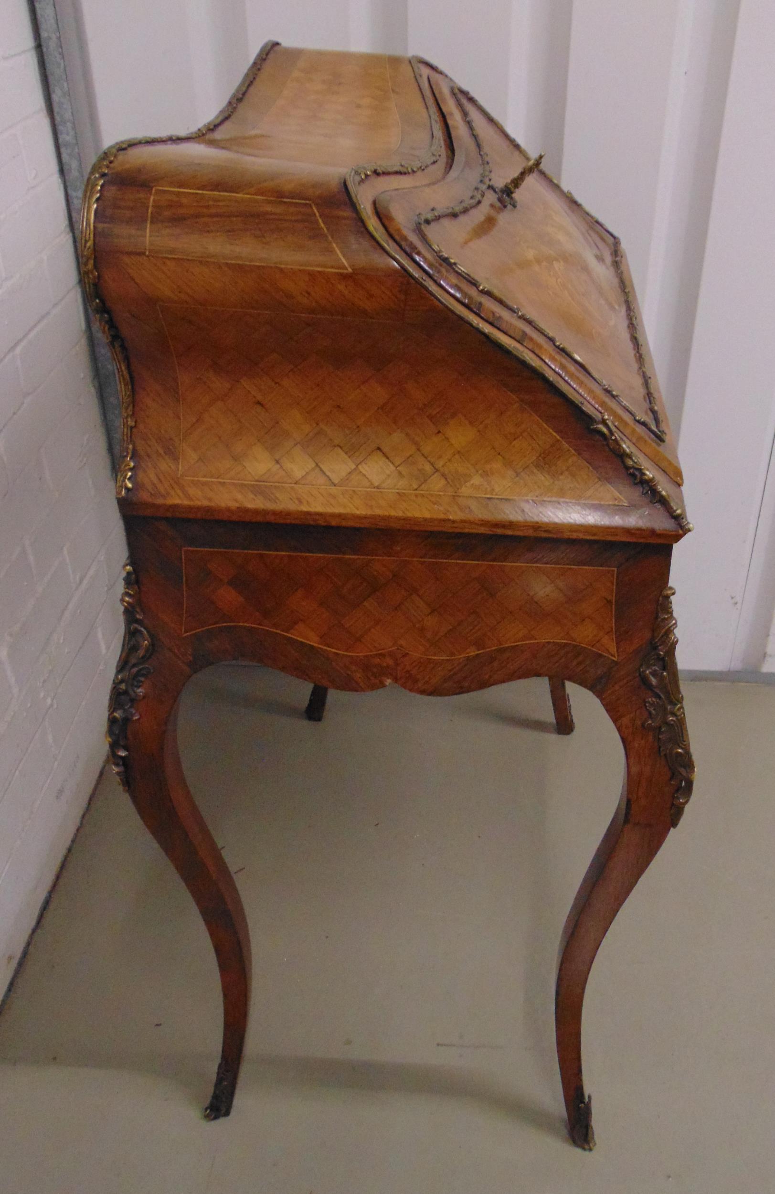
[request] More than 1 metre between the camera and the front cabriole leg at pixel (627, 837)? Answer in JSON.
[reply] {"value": true}
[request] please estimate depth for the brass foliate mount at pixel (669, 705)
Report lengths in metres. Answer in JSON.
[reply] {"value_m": 1.179}
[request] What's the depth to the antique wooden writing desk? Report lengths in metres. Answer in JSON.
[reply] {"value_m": 1.092}
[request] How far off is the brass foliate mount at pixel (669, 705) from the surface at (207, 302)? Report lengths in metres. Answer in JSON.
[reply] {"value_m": 0.556}
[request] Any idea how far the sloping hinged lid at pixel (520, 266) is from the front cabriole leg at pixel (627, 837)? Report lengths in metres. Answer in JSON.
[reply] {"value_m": 0.574}
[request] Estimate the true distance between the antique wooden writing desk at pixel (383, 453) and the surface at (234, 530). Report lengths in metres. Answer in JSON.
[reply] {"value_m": 0.151}
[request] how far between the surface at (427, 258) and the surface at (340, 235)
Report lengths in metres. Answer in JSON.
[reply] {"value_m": 0.073}
